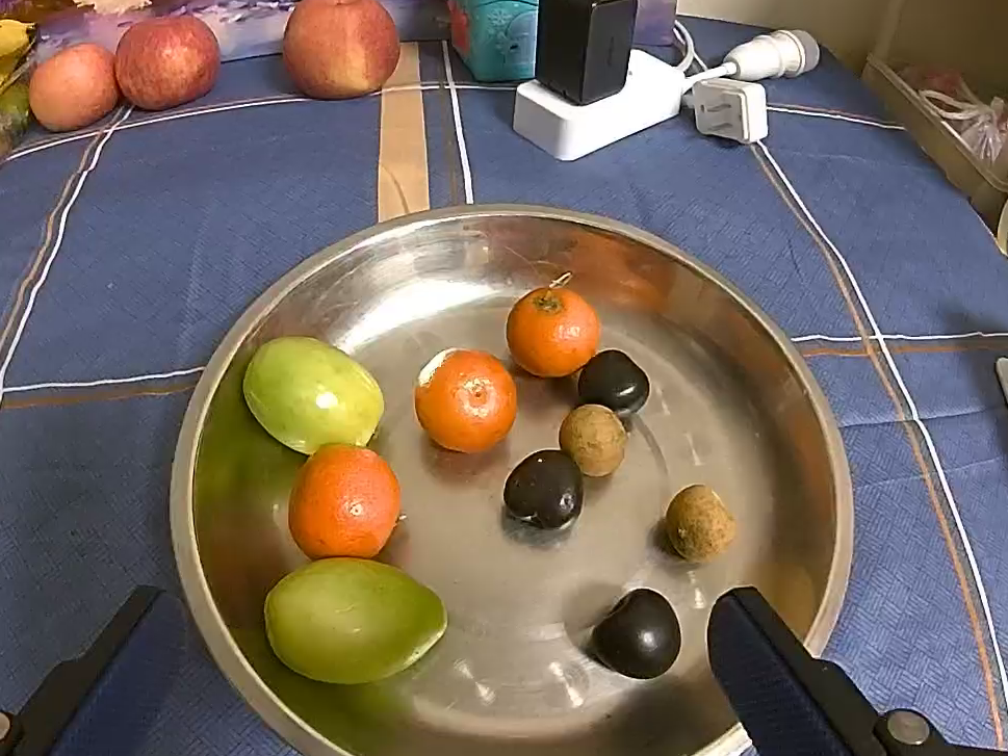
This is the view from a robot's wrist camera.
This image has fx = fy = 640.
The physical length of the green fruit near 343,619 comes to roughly 53 mm.
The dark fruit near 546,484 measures 26 mm across.
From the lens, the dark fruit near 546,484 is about 206 mm away.
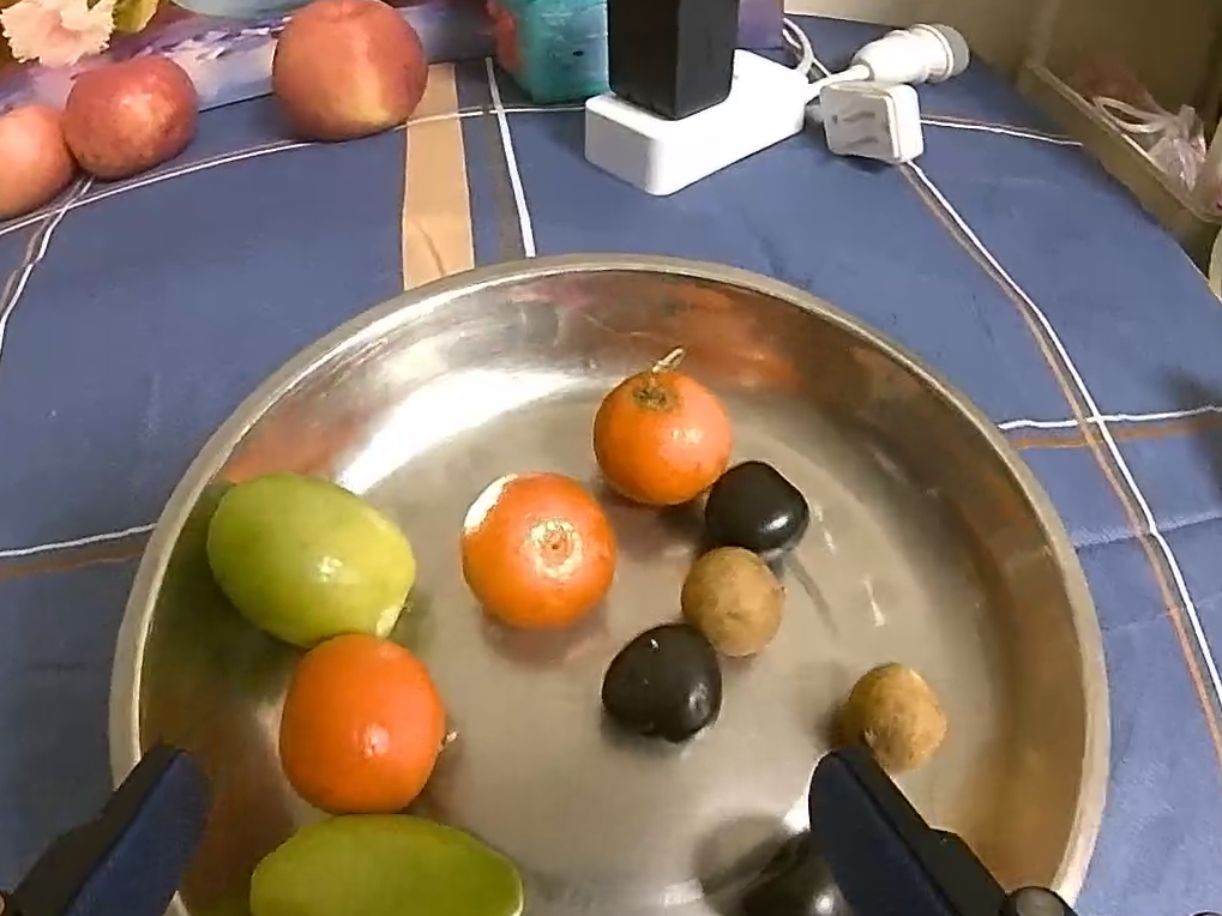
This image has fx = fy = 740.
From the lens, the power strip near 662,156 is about 259 mm away.
